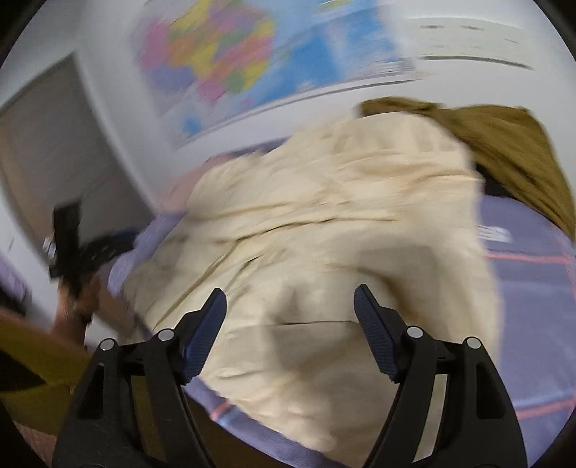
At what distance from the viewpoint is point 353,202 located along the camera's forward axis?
0.273 metres

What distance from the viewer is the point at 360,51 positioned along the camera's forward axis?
0.306 metres

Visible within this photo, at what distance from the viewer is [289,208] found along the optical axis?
31.0 centimetres

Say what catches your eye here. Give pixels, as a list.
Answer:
- olive-brown garment [504,144]

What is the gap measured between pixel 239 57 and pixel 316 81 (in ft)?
0.728

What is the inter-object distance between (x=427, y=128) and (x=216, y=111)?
0.601m

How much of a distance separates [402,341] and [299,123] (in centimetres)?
53.5

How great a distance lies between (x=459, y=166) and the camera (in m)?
0.208

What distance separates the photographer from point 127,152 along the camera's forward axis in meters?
1.146

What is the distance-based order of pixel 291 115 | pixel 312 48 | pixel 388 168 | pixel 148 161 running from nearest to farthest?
pixel 388 168 < pixel 312 48 < pixel 291 115 < pixel 148 161

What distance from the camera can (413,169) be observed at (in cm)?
24.2

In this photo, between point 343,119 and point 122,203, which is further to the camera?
point 122,203

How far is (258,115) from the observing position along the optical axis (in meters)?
0.543

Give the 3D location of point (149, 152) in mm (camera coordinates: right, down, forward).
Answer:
(-787, -453, 1006)

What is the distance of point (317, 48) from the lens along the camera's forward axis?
0.340 m

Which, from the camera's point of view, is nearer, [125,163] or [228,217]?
[228,217]

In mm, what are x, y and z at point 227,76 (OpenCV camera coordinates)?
(-171, -430, 484)

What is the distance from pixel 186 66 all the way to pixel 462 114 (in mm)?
748
